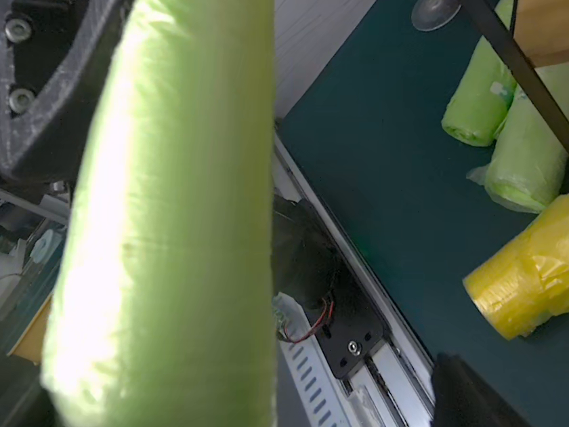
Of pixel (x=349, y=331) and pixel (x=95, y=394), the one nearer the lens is pixel (x=95, y=394).
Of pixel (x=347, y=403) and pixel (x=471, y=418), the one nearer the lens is pixel (x=471, y=418).
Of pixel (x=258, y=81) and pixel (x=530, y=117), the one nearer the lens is pixel (x=258, y=81).
